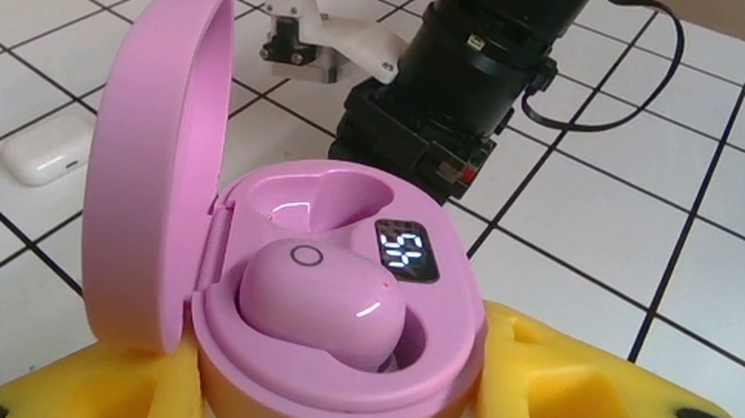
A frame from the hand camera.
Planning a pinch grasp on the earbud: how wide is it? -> Roughly 1.2 centimeters.
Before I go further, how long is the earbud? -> Roughly 2.1 centimeters.
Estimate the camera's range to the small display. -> Roughly 9.0 centimeters.
